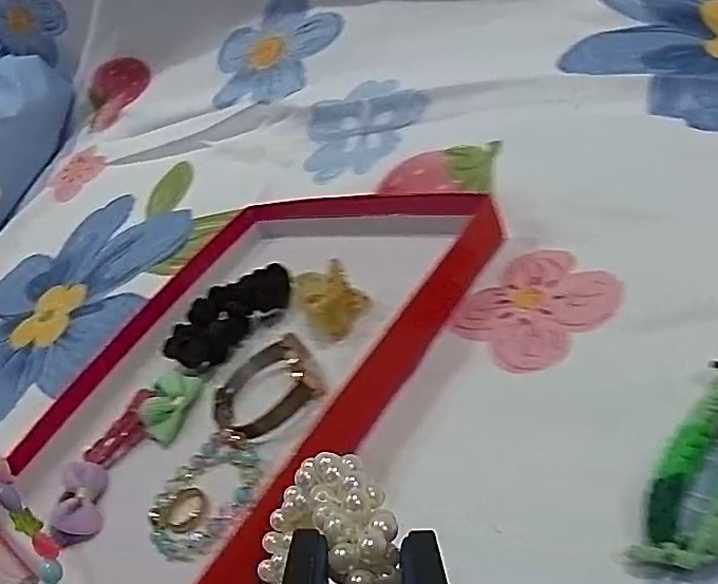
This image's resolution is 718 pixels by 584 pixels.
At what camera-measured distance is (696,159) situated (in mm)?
323

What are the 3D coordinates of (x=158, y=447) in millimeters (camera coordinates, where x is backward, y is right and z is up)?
(-337, -110, -83)

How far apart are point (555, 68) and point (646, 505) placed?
0.350 metres

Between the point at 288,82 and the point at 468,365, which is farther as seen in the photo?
the point at 288,82

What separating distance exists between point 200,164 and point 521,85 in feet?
0.984

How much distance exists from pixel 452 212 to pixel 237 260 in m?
0.166

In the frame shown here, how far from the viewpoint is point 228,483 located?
289 millimetres

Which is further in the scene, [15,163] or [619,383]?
[15,163]

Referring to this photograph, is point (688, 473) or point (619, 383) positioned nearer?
point (688, 473)

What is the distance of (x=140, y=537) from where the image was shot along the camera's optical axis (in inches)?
11.20

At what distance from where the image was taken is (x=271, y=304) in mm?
386

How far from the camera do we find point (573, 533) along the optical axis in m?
0.204

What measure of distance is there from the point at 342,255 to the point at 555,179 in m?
0.140

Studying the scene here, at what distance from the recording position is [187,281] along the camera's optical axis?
1.459 feet

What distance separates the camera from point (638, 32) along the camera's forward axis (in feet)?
1.420

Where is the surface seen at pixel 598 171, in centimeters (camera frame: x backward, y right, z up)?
(-35.0, 13.5, 7.1)

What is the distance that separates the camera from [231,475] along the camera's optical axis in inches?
11.53
